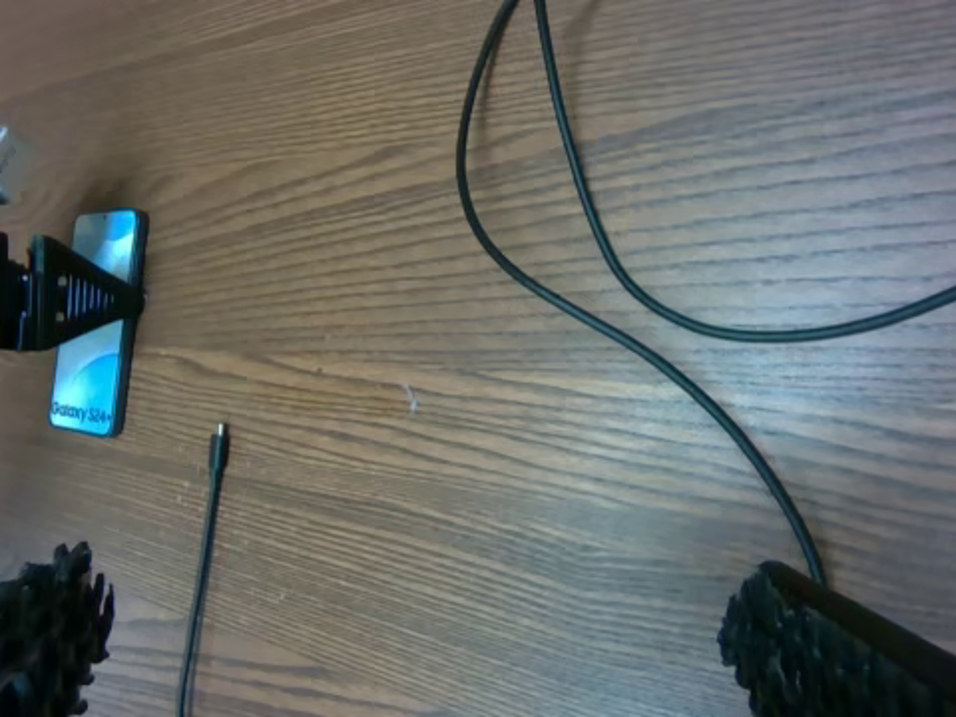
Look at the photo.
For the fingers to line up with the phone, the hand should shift 236 millimetres left.
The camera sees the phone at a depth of 445 millimetres.
